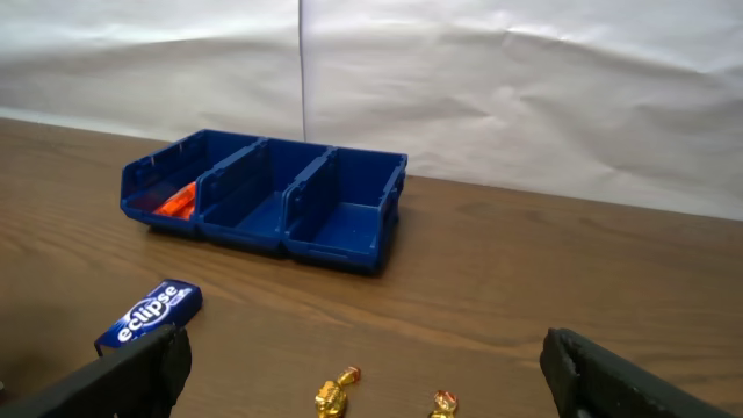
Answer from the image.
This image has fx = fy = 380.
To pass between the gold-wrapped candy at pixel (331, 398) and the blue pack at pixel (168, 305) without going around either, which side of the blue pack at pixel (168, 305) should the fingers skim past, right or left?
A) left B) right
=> B) right
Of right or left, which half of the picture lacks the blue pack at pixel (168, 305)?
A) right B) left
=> A) right
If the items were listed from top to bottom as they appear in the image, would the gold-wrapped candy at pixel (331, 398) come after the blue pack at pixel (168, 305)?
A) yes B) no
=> A) yes
